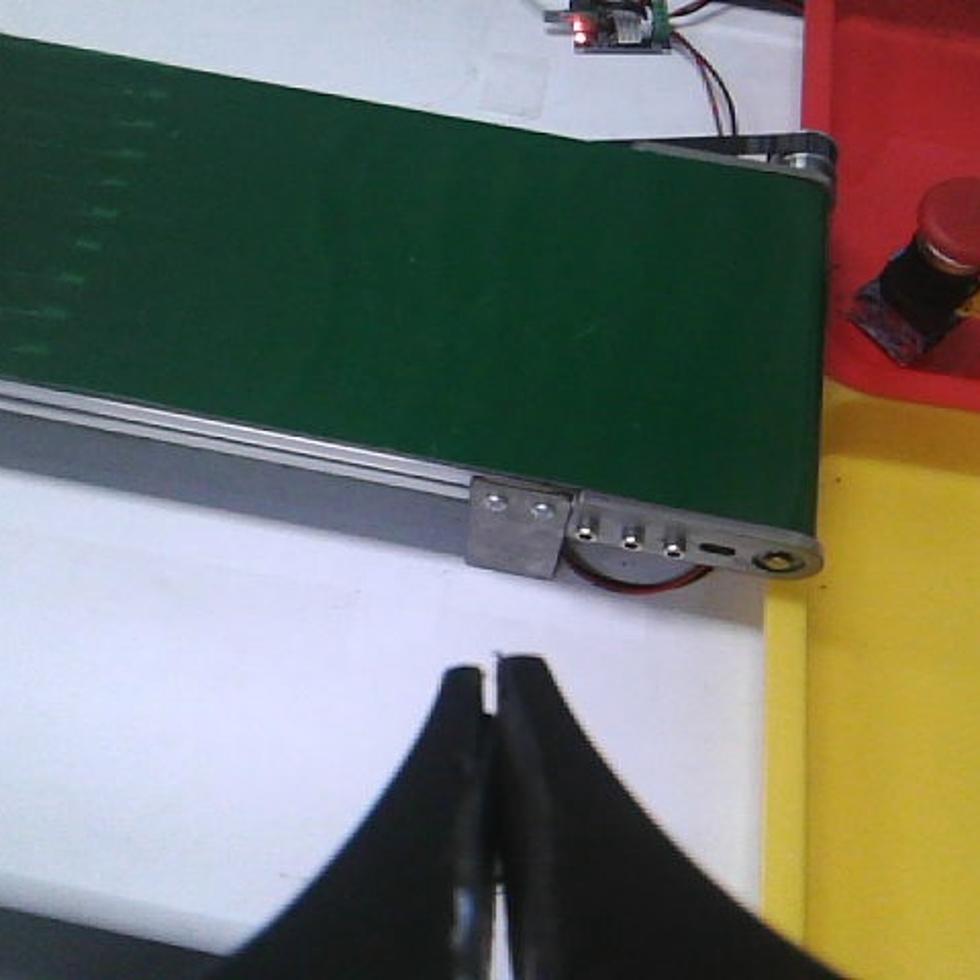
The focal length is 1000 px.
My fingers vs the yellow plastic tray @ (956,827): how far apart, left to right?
right by 6.1 inches
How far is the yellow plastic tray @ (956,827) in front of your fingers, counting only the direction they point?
roughly 7.2 inches
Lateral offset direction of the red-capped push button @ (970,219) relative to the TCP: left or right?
right
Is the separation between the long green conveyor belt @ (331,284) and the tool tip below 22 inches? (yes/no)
yes
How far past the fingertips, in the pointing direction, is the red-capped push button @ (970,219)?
roughly 10.9 inches
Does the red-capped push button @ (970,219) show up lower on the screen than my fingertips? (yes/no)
no
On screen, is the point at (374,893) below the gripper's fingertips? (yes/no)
yes
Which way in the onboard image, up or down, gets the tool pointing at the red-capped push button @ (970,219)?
up
